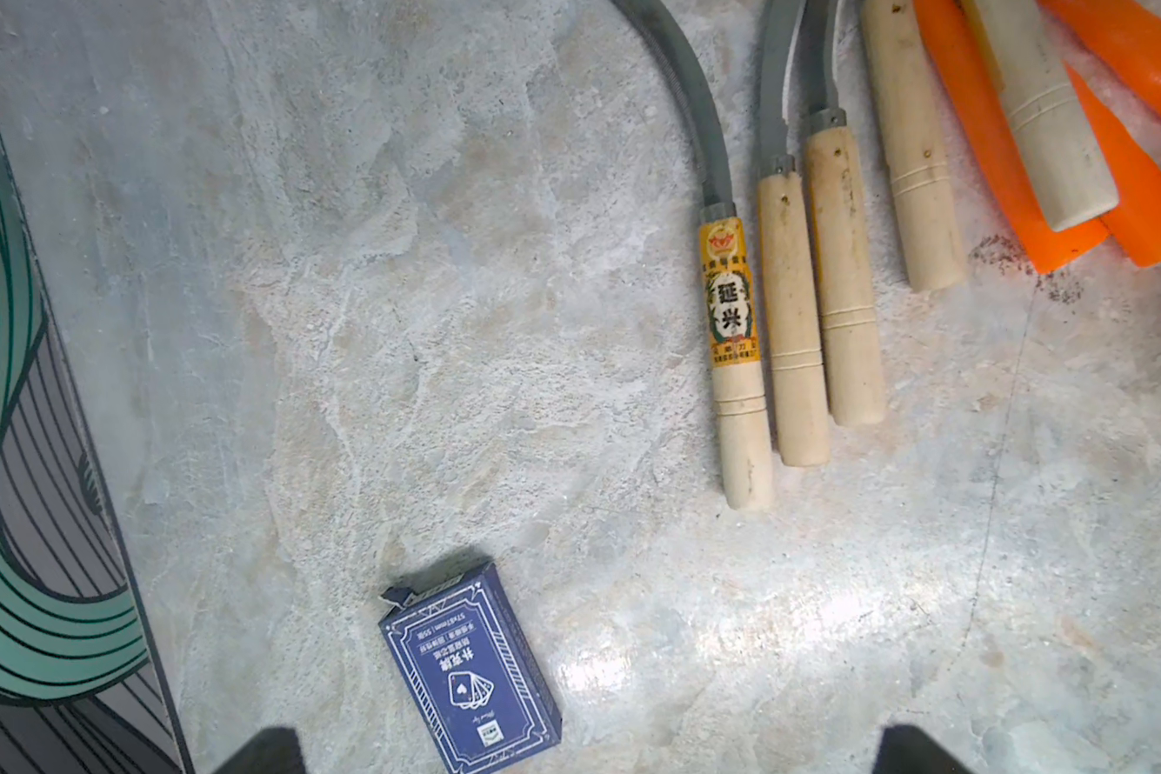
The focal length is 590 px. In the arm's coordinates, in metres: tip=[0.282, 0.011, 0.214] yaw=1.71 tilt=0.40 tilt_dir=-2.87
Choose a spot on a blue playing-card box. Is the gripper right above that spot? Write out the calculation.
Blue playing-card box: at (472, 677)
Going straight down, the gripper lands at: (608, 487)
Error right in the picture ≈ -0.068 m
Error up in the picture ≈ -0.086 m
Picture right, in the arm's axes = (cos(yaw), sin(yaw)) = (cos(1.71), sin(1.71)) = (-0.139, 0.990)
Picture up, in the arm's axes = (-sin(yaw), cos(yaw)) = (-0.990, -0.139)
Move = error right · picture right + error up · picture up = -0.068 · (-0.139, 0.990) + (-0.086) · (-0.990, -0.139) = (0.095, -0.055) m
New position = tip + move = (0.282, 0.011) + (0.095, -0.055) = (0.377, -0.044) m
Distance to move = √(0.095² + (-0.055)²) = 0.110 m
Lined up (within 0.02 m)? 0.110 ≥ 0.02, so no
